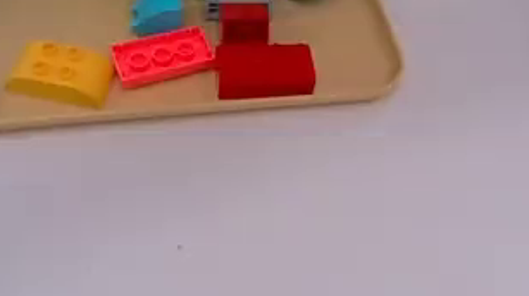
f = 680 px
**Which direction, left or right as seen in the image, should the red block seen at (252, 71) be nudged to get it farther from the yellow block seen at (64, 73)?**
right

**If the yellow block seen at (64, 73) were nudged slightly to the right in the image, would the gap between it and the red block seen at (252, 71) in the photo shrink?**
yes

